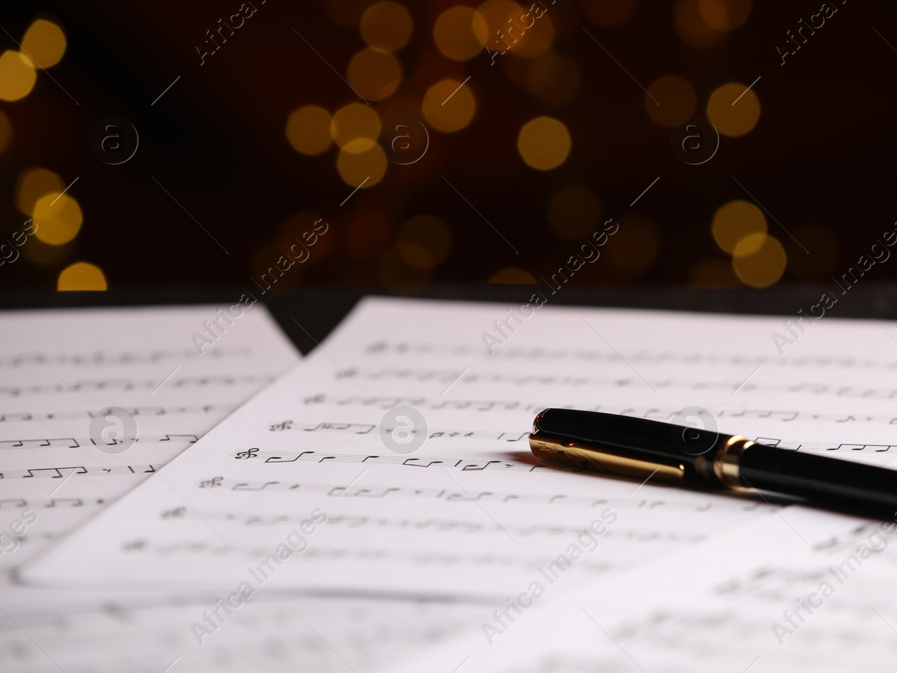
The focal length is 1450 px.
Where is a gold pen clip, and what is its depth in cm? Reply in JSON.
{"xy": [599, 458], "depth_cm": 37.2}
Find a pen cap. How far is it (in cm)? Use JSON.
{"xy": [625, 446], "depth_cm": 36.9}
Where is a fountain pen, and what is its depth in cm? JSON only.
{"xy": [777, 475], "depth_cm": 35.2}
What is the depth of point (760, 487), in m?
0.355
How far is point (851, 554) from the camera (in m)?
0.331
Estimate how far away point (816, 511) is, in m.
0.350
